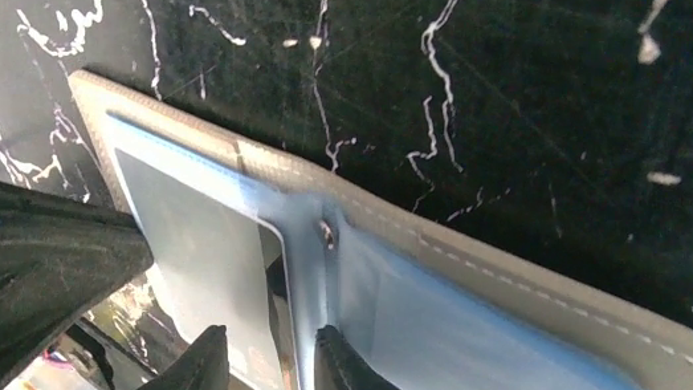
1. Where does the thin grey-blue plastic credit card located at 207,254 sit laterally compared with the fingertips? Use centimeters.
1.7 centimeters to the left
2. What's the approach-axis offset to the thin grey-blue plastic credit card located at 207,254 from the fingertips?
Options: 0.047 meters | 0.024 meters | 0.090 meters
0.024 meters
